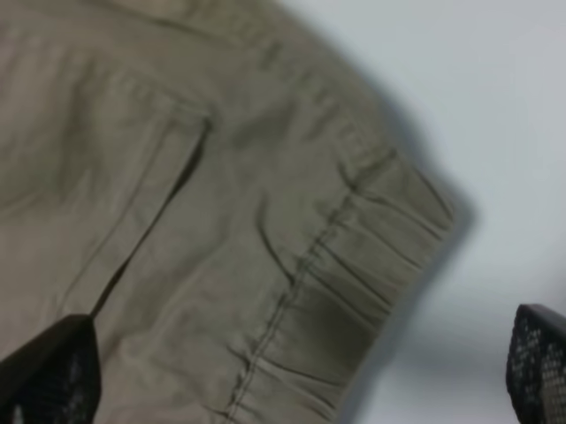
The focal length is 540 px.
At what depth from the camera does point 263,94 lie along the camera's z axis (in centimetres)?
23.8

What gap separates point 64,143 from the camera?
0.790 ft

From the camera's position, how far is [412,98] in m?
0.248

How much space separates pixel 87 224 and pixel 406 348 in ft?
0.529

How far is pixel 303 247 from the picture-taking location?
9.43 inches

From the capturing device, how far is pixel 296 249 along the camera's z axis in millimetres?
240

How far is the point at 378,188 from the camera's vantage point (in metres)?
0.233

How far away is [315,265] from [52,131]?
0.426 feet

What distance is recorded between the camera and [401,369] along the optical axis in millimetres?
266

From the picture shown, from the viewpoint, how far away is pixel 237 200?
0.803 ft

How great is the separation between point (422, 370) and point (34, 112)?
0.709ft

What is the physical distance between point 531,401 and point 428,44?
179 mm

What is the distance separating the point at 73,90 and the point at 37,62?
19 millimetres

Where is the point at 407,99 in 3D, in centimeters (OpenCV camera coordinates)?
(5.6, -5.2, 24.8)

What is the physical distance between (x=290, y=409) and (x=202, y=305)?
63 millimetres

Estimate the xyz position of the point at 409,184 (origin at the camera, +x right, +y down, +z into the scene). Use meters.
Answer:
(0.054, -0.012, 0.234)

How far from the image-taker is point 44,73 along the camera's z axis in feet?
0.774

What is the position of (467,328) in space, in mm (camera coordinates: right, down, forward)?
(89, 56, 263)
